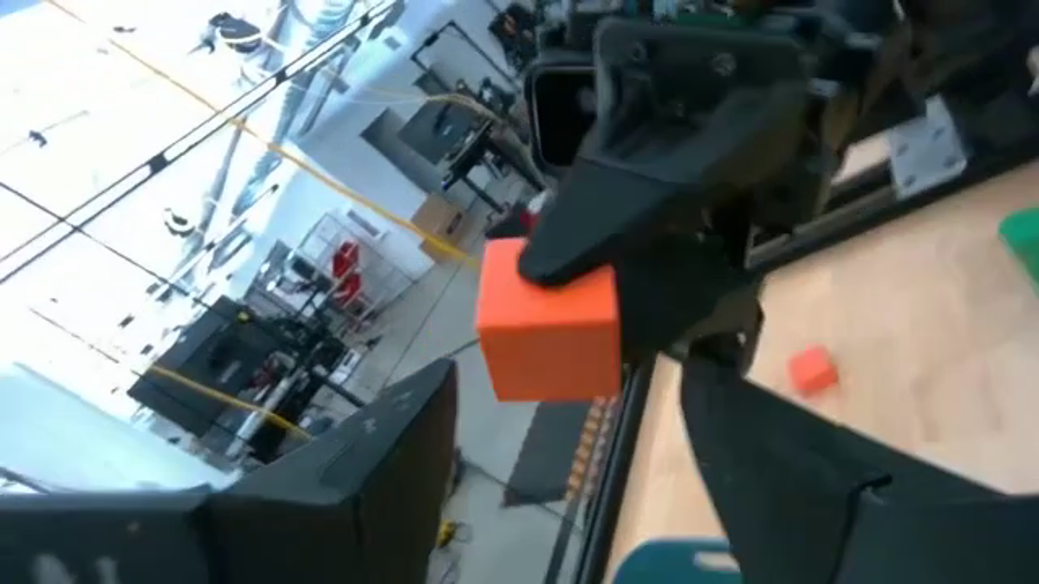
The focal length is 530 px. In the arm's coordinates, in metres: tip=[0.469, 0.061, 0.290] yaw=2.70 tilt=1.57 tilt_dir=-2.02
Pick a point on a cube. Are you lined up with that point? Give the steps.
Cube: pixel (551, 331)
Where the gripper would land, going straight down: below the image
Gap right in the image ≈ 0.004 m
Gap up in the image ≈ 0.008 m
Image right, in the arm's axes = (cos(yaw), sin(yaw)) = (cos(2.70), sin(2.70)) = (-0.904, 0.427)
Image up, in the arm's axes = (-sin(yaw), cos(yaw)) = (-0.427, -0.904)
Move = gap right × image right + gap up × image up = 0.004 × (-0.904, 0.427) + 0.008 × (-0.427, -0.904) = (-0.007, -0.006) m
Goal = tip + move = (0.469, 0.061) + (-0.007, -0.006) = (0.462, 0.055) m
Length of the move = √((-0.007)² + (-0.006)²) = 0.009 m
Lined up (within 0.02 m)? 0.009 < 0.02, so yes
